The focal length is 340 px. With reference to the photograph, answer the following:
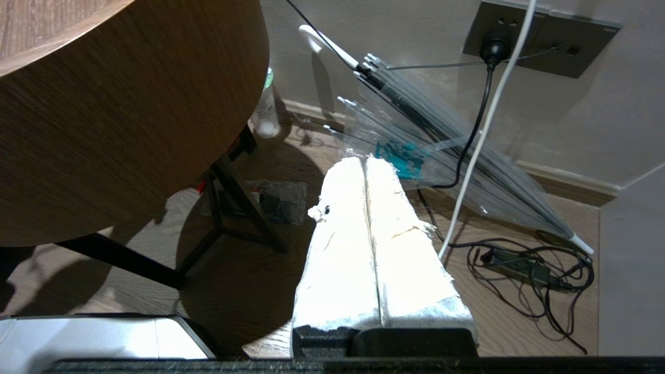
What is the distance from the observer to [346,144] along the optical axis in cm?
75.2

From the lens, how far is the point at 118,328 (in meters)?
0.431

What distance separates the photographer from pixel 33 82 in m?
0.162

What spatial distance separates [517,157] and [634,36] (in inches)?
12.41

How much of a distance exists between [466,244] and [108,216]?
64.9 cm

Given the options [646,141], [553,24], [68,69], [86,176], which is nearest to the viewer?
[68,69]

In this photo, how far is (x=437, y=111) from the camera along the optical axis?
0.595 metres

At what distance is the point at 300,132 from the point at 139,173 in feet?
2.082

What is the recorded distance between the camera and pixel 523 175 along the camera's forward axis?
2.079 feet

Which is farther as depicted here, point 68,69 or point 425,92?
point 425,92

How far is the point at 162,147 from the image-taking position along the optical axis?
0.253 metres

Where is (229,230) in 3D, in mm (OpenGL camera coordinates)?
(-221, -86, -715)

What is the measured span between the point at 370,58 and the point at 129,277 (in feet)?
2.157

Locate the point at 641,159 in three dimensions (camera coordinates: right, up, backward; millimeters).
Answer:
(556, 57, -593)

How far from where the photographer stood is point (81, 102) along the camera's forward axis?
18.5 centimetres

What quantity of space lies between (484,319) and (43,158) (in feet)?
2.336

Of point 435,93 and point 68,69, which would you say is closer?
point 68,69

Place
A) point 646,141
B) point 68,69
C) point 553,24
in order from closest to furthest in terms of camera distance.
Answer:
point 68,69, point 553,24, point 646,141

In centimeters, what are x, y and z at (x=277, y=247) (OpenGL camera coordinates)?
(-11.3, -11.6, -68.2)

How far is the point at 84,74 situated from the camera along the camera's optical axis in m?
0.175

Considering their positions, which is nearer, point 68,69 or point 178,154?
point 68,69

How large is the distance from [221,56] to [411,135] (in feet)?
1.460

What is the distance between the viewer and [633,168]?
617 millimetres
